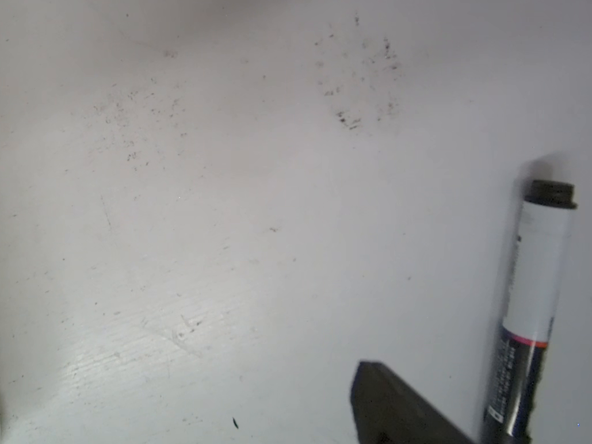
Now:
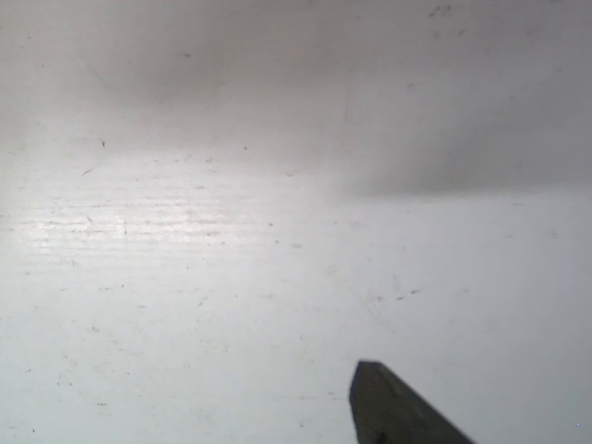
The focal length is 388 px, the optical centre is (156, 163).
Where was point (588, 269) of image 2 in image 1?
[286, 276]
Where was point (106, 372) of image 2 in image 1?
out of view
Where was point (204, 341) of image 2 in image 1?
[84, 404]
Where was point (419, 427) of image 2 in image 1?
on the gripper
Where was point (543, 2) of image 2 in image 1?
[173, 138]
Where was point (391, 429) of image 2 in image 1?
on the gripper
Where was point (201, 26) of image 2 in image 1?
[11, 199]
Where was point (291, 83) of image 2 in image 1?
[68, 216]
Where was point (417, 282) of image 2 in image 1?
[194, 316]
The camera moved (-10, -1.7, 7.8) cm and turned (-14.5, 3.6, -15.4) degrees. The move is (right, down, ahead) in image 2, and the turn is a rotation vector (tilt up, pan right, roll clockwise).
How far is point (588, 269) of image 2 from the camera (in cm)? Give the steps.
In image 1: (286, 276)
Lens distortion: small, but non-square pixels can throw off triangulation
Estimated depth ≈ 12.8 cm
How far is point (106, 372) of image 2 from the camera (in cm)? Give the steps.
In image 1: out of view, so can't triangulate
Estimated depth ≈ 17.6 cm
